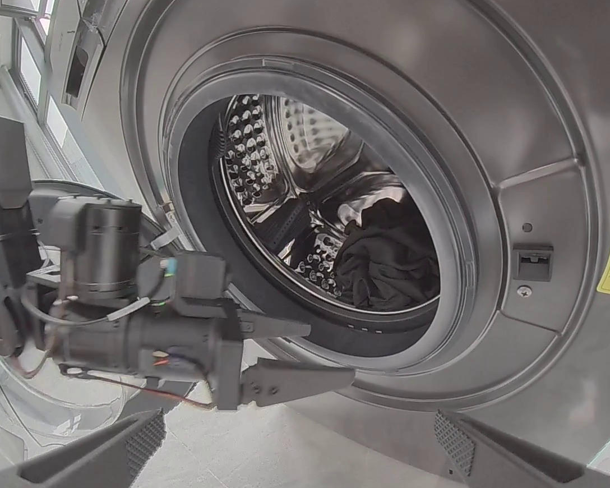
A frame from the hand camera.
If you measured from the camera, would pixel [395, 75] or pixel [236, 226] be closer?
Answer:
pixel [395, 75]
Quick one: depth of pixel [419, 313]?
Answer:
roughly 29.2 cm
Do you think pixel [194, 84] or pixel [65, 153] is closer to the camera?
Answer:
pixel [194, 84]
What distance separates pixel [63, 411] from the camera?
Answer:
roughly 36.6 cm
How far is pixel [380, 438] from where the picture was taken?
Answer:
roughly 40.9 cm
